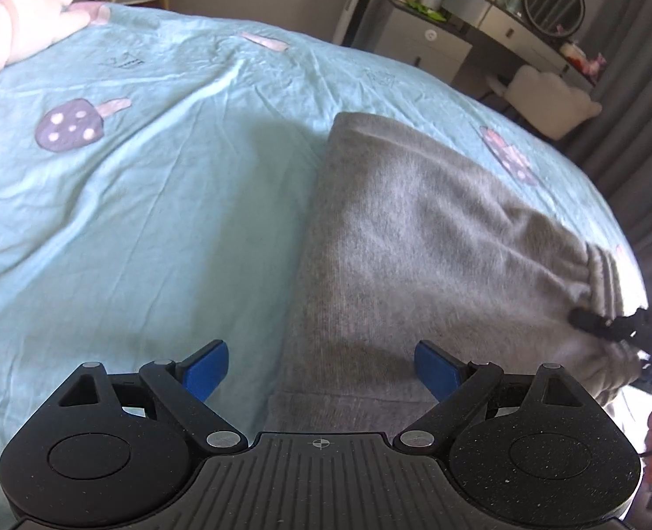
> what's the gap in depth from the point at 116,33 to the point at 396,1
76.8 centimeters
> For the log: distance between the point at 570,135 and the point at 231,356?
182.8 centimeters
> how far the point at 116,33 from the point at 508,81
153.5 centimeters
